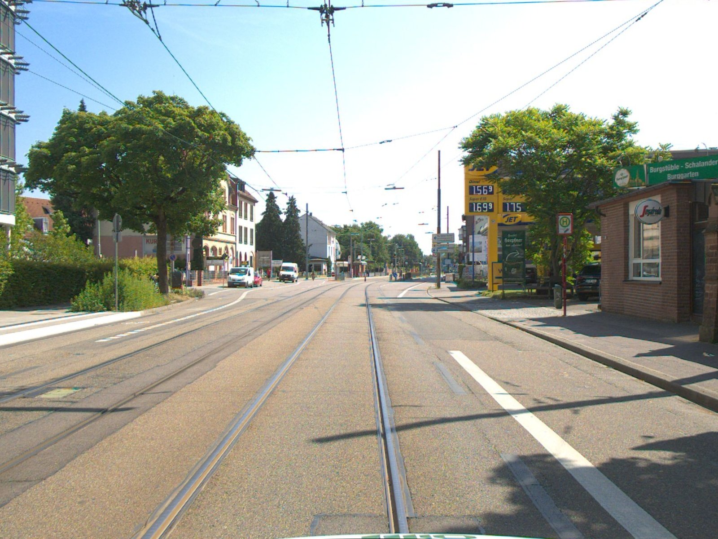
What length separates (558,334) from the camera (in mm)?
16826

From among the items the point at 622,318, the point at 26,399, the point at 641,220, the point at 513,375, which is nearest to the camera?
the point at 26,399

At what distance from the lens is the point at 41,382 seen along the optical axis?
35.2 feet

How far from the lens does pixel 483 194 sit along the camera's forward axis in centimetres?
4409

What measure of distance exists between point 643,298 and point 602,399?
1240 cm

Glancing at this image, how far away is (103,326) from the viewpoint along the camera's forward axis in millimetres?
23240

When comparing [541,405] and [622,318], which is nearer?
[541,405]

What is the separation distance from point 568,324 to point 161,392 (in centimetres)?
1266

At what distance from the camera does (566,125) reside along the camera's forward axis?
34.6 metres

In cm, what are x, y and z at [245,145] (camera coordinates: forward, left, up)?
(3506, 546, 570)

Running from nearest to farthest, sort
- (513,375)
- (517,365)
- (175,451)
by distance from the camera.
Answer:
(175,451) → (513,375) → (517,365)

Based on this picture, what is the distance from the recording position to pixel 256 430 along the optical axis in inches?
287

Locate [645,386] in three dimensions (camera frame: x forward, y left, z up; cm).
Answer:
(1000, -400, -156)

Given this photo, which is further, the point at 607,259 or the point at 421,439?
the point at 607,259

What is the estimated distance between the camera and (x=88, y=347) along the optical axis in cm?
1605

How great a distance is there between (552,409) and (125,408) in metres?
4.87

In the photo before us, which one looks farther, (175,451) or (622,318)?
(622,318)

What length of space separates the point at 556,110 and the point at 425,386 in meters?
29.3

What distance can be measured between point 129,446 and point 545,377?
6363 millimetres

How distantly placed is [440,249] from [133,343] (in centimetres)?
4646

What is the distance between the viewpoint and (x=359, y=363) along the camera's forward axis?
12.4m

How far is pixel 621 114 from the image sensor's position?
34116 millimetres

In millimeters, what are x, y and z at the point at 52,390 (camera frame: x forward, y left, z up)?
(9838, 4102, -1547)
